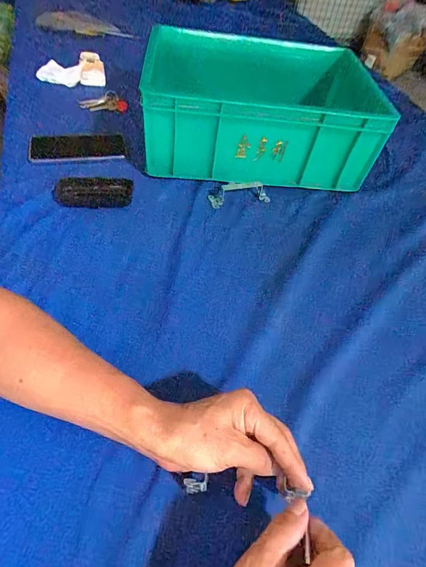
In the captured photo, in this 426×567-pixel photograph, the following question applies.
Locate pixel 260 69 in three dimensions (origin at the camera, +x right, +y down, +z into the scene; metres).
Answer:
(0.117, -0.529, 0.854)

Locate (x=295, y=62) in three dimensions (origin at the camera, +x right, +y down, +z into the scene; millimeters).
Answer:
(186, -502, 786)

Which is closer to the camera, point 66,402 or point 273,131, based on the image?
point 66,402

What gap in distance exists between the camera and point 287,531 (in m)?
0.255

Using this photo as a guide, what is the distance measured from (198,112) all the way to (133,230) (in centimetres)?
20.9

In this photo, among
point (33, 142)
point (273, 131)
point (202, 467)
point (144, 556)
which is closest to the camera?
point (202, 467)

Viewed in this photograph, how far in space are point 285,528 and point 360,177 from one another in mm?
564

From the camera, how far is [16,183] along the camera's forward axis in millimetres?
582

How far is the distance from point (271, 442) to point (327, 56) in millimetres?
817

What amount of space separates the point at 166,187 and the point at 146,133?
0.100m

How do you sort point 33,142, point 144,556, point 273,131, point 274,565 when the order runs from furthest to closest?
point 33,142
point 273,131
point 144,556
point 274,565

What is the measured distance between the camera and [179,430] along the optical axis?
29.0 cm

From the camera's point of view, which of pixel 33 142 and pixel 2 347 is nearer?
pixel 2 347

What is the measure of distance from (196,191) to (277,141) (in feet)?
0.513

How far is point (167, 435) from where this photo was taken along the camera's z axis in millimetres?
292

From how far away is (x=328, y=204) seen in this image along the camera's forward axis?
64.1 cm

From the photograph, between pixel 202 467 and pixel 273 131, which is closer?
pixel 202 467

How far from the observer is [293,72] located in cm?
85.0

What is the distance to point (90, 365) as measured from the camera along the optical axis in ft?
1.071

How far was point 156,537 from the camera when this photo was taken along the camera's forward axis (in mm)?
323

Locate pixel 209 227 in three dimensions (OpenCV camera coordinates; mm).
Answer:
(-7, -97, 597)

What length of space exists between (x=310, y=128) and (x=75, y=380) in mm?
486

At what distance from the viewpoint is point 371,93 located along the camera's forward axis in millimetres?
813
